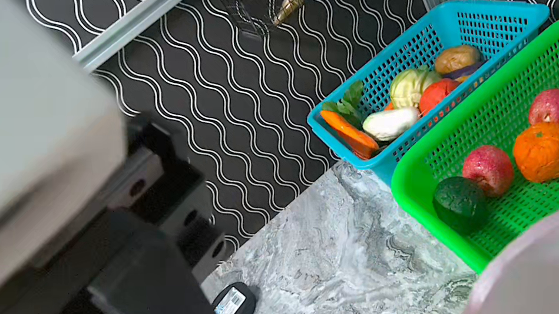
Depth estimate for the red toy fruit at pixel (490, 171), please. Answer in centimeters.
48.5 centimeters.
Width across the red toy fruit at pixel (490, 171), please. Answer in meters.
0.061 meters.
